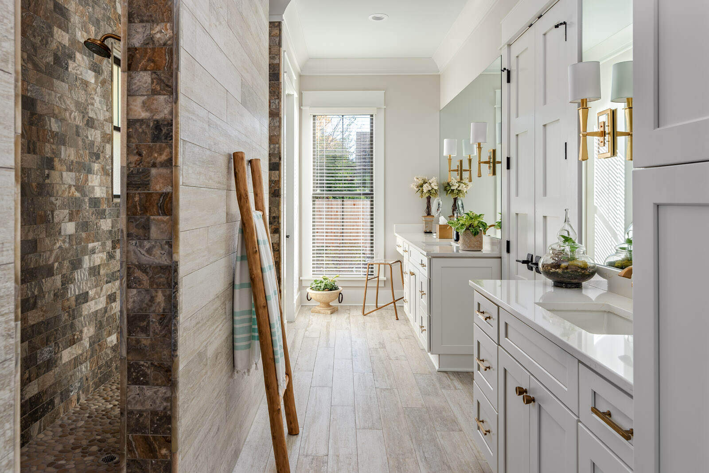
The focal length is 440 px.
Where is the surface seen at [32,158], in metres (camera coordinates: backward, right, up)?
(-1.54, -1.13, 0.27)

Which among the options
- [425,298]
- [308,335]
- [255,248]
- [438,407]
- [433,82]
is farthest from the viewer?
[433,82]

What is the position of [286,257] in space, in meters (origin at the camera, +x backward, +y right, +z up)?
(-4.54, -0.69, -0.22)

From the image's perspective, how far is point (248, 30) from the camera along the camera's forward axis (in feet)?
7.20

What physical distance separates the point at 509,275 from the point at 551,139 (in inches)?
40.8

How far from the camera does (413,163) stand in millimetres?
5172

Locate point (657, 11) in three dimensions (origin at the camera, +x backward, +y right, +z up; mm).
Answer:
(-665, 456, 339)

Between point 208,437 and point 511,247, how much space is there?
2.27 meters

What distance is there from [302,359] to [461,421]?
4.69ft

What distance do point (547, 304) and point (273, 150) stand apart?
258 centimetres

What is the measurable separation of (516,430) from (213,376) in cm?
112

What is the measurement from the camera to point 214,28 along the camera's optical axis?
160 cm

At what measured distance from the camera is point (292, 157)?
15.1ft

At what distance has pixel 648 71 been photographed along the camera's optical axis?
2.22 feet

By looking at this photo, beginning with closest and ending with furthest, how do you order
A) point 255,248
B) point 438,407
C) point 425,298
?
point 255,248 < point 438,407 < point 425,298

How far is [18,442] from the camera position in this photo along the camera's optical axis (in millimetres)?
691

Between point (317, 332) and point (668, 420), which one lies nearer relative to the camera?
point (668, 420)

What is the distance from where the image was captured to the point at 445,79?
490cm

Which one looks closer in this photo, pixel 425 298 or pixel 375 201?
pixel 425 298

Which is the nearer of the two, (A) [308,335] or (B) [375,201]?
(A) [308,335]

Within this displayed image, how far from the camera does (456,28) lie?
4.13m

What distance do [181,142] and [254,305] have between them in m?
0.79

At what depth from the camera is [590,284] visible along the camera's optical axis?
6.85 ft
